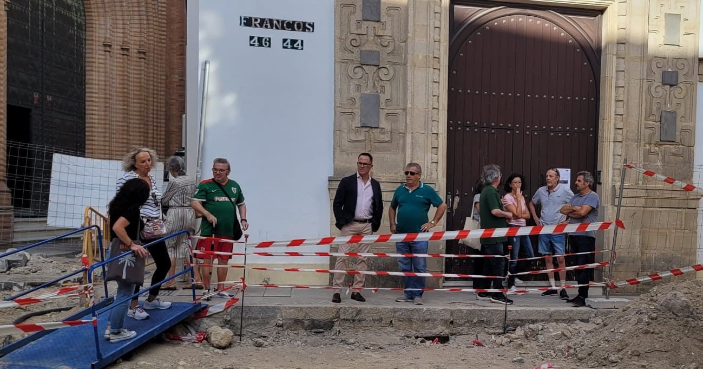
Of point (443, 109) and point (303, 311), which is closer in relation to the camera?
point (303, 311)

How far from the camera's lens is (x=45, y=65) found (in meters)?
15.4

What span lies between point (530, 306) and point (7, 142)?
34.3 ft

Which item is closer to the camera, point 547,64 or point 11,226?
point 547,64

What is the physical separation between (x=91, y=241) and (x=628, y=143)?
7.17 metres

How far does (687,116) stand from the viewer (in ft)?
26.7

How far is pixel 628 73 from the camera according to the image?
26.4 feet

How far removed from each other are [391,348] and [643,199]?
454 centimetres

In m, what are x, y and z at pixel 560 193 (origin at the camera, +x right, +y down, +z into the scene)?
(2.64, 0.12, 7.25)

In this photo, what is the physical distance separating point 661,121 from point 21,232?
11113 millimetres

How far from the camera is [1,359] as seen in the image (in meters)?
4.50

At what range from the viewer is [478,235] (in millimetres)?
6176

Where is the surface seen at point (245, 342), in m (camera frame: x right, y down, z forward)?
(-1.08, 1.60, 5.82)

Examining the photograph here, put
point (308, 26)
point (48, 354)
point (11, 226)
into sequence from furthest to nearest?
point (11, 226), point (308, 26), point (48, 354)

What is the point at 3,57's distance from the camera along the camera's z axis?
36.4 ft

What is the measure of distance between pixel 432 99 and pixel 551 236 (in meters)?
2.33

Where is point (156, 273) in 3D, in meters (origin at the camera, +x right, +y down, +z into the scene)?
(-1.89, 0.86, 5.54)

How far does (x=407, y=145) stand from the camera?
759 centimetres

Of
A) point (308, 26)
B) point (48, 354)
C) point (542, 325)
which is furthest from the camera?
point (308, 26)

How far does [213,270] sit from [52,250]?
4978mm

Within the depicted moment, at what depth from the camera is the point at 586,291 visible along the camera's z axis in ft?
21.8

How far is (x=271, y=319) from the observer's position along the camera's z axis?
20.0 ft

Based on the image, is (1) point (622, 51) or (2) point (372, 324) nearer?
(2) point (372, 324)
